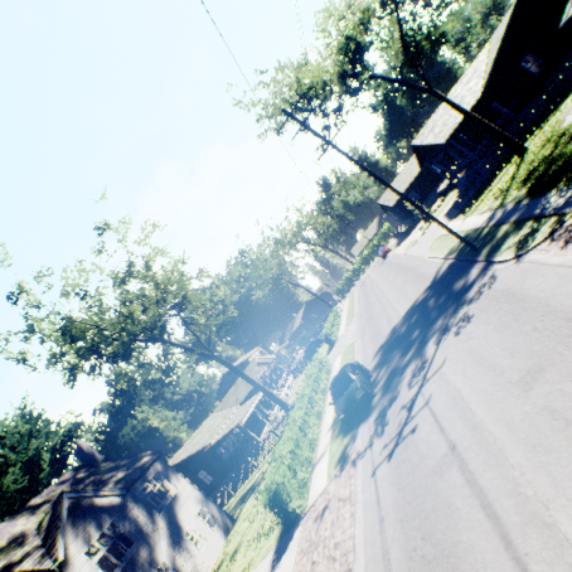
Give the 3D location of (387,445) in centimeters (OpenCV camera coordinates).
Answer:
(334, 532, 1320)

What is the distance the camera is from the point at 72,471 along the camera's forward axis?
2775 cm

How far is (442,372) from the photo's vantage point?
13534 millimetres

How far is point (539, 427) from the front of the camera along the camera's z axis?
7.66 meters

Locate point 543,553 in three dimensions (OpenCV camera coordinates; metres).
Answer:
(3.69, 3.86, 5.71)

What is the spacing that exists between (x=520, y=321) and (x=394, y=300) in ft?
66.9

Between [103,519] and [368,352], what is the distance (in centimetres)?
1845

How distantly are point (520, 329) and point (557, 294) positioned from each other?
1222 millimetres

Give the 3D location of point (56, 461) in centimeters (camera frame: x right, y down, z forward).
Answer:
(-3307, 2536, 5517)

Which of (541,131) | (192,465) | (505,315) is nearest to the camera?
(505,315)

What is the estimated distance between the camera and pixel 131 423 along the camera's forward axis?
7366 cm

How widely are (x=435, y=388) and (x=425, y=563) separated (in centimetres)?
623

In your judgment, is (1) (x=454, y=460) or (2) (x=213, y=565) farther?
(2) (x=213, y=565)

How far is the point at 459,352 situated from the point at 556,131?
17305mm

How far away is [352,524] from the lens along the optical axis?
1135 cm

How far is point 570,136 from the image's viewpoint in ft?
65.0

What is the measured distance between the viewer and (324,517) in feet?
43.9

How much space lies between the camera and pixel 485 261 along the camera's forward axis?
17902mm

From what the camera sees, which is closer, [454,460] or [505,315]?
[454,460]

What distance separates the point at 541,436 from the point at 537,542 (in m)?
2.08

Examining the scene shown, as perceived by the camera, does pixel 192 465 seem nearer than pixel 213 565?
No

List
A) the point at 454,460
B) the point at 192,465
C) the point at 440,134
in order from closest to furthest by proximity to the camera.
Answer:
the point at 454,460 → the point at 440,134 → the point at 192,465

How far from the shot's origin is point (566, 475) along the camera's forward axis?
6.36m
